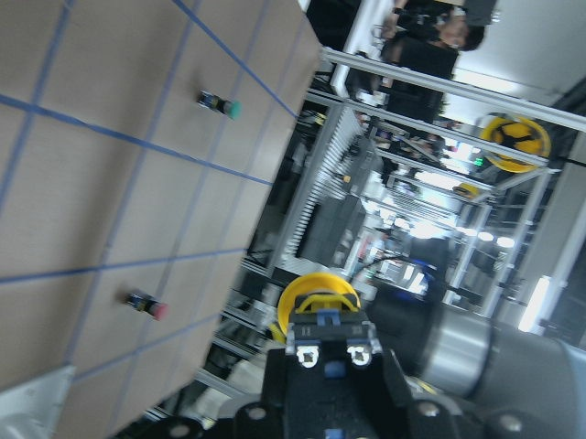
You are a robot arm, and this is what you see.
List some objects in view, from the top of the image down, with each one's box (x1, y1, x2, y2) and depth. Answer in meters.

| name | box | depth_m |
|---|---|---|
| aluminum frame | [321, 48, 586, 132] | 1.142 |
| small bottle with green cap | [198, 91, 242, 120] | 0.857 |
| aluminum frame | [266, 93, 343, 276] | 2.014 |
| small bottle with red cap | [125, 290, 168, 320] | 0.903 |

